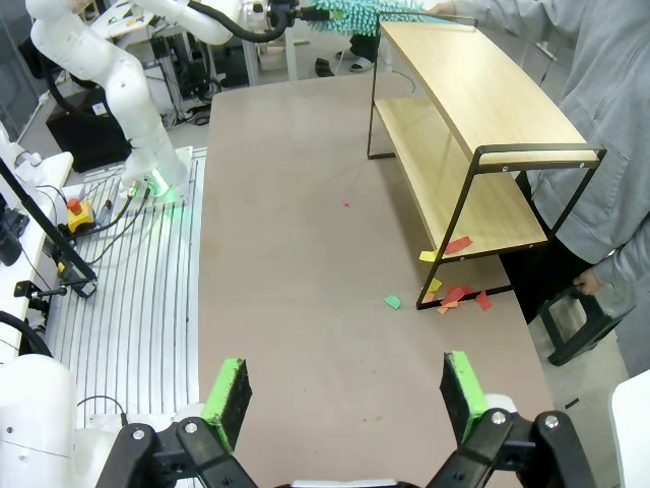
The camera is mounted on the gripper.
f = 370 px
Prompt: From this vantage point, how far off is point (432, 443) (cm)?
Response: The range from the camera to point (432, 443) is 50.5 centimetres.

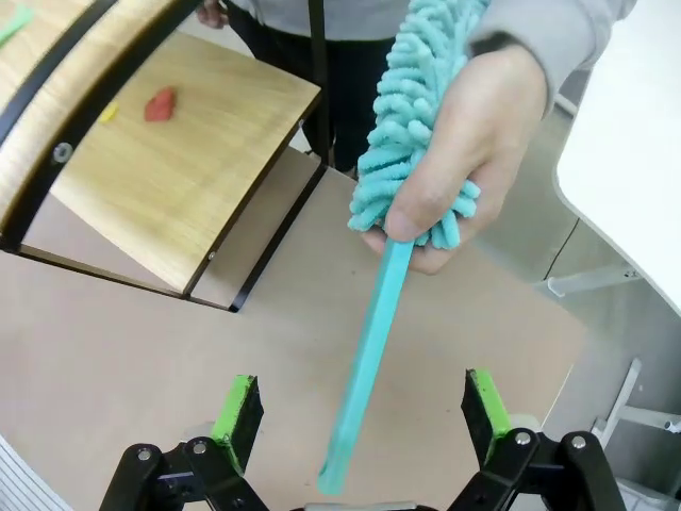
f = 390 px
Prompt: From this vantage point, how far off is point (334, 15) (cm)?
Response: The range from the camera to point (334, 15) is 44.7 centimetres.

